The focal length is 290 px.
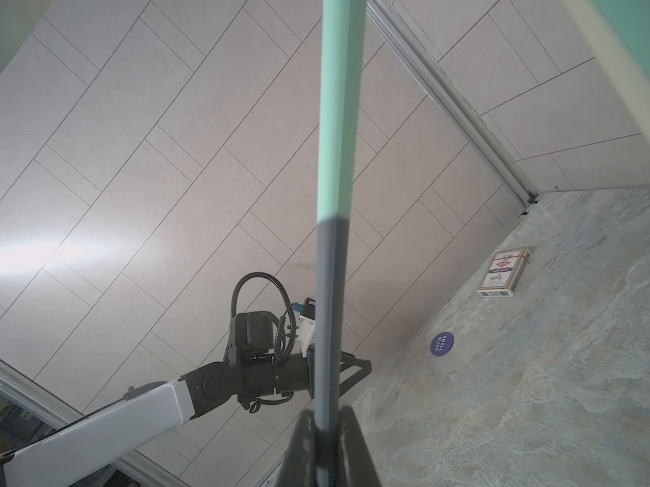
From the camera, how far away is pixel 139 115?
1.941 feet

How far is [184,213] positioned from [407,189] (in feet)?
1.617

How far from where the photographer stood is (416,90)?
61.9 cm

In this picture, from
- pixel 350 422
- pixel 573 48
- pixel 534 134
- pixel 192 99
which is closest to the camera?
pixel 350 422

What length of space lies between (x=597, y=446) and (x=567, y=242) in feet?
0.990

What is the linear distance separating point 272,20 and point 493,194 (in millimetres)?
586

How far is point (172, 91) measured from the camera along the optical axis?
59.2 cm

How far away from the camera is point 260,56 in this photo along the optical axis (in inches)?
23.54

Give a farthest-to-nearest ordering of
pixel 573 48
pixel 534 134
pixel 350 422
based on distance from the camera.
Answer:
pixel 534 134
pixel 573 48
pixel 350 422

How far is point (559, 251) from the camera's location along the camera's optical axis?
47.2 cm

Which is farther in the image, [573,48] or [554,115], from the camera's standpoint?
[554,115]

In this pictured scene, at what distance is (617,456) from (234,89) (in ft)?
2.458

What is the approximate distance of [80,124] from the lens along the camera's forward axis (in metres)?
0.582

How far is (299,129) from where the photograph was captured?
62.1cm

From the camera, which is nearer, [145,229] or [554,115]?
[554,115]

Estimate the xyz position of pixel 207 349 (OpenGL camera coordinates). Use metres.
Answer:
(-0.273, -0.230, -0.654)

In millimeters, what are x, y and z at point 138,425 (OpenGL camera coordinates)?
(-242, -221, -360)

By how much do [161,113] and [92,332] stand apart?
0.469 meters

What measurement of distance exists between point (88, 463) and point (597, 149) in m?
0.808

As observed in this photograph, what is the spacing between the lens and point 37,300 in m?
0.606

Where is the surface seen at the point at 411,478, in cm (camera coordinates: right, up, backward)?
(12.7, -32.1, -40.4)

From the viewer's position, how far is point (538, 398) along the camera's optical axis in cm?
34.6
